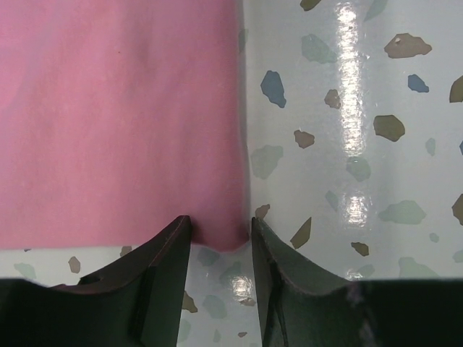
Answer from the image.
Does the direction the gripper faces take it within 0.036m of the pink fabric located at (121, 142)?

no

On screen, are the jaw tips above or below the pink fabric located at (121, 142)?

below

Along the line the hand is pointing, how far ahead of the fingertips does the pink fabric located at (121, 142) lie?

0.036m

